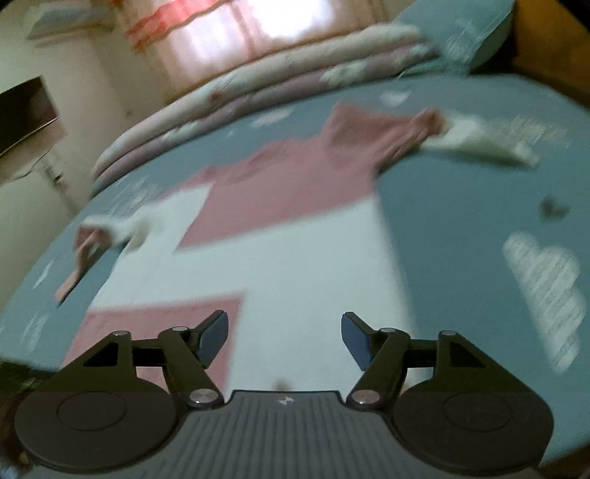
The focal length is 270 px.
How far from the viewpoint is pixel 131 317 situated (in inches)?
12.06

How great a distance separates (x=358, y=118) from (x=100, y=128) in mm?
2394

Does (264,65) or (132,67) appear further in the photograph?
(132,67)

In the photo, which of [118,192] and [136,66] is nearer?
[118,192]

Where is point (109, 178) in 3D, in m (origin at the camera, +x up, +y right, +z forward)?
(0.396, -0.931, 1.206)

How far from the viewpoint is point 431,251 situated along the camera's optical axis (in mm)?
224

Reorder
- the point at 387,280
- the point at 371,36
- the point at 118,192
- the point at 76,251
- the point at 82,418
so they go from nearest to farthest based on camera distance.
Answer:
the point at 82,418, the point at 387,280, the point at 76,251, the point at 371,36, the point at 118,192

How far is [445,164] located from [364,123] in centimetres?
14.4

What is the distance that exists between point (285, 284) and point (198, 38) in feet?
8.742

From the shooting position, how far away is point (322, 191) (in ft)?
1.146

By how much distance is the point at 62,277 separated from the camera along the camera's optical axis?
541 mm

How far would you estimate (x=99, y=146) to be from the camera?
1809mm

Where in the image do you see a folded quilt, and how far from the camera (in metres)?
[257, 96], 0.934 metres

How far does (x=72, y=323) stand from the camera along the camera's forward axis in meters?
0.366

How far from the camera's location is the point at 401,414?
48mm

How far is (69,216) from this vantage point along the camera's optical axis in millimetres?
1495

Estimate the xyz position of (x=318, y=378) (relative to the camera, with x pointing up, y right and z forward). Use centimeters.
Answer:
(-9.0, 2.4, 18.0)

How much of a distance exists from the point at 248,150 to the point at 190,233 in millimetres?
316
